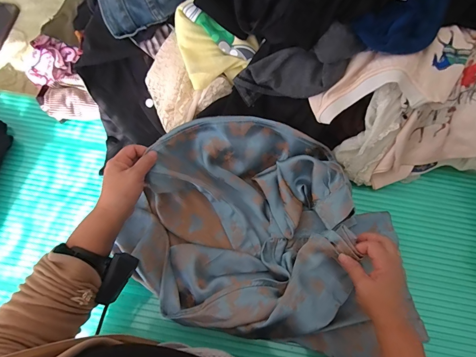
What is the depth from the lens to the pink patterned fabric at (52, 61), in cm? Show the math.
Edge pixels: (54, 37), (39, 87)
Real span parallel to the image plane: about 11.7 cm
Span in pixels = sqrt((54 - 39)^2 + (87 - 37)^2) = 52 px
Focal length: about 300 px
Depth = focal length * real span / span in pixels = 300 * 11.7 / 52 = 67.5 cm
